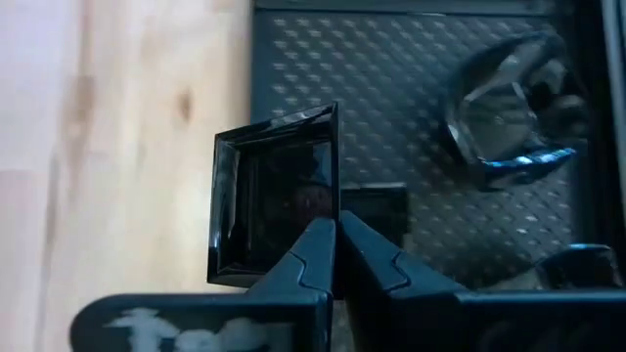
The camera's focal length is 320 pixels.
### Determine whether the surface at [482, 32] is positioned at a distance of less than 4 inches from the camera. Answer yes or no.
No.

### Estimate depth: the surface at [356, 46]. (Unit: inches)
Roughly 8.5 inches.

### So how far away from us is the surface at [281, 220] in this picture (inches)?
Roughly 5.2 inches.

